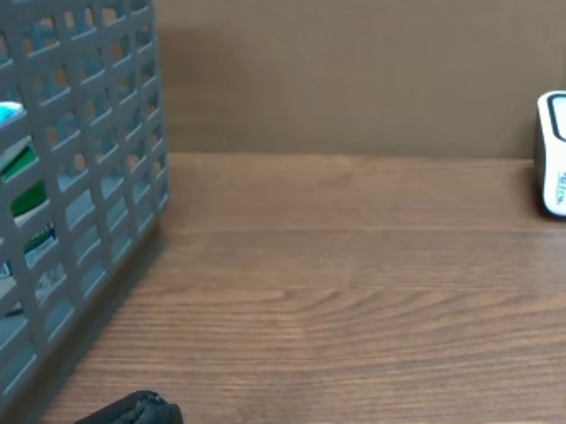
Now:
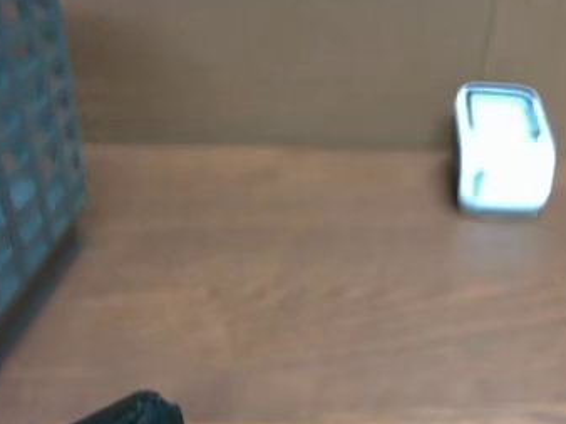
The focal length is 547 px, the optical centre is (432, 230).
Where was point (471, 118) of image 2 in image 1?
[555, 124]
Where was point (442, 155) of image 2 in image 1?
[526, 161]
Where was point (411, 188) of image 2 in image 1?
[489, 194]
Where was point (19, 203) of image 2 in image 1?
[107, 194]
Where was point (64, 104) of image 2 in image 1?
[153, 103]
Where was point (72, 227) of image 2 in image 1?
[156, 223]
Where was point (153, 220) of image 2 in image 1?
[232, 222]
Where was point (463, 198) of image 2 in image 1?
[547, 205]
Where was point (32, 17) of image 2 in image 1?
[127, 14]
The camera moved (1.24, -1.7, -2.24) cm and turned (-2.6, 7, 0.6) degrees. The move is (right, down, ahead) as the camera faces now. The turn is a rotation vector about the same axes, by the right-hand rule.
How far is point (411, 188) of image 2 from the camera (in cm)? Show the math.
In image 1: (489, 194)
Lens distortion: small
With the camera's turn undone = (489, 194) rotated by (2.6, -7, -0.6) degrees = (422, 169)
Shift in y = 169 - 188 = -19 px
Pixels from centre = 169 - 230 = -61 px
Depth = (focal length * move down - pixels from centre * move ahead) / shift = (547 * (-1.7) - (-61) * (-2.24)) / (-19) = (-929.9 - 136.64) / (-19) = -1066.54 / (-19) = 56.1 cm
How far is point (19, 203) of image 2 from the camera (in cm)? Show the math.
In image 1: (107, 194)
Lens distortion: too large to triangulate
Depth: about 31.9 cm
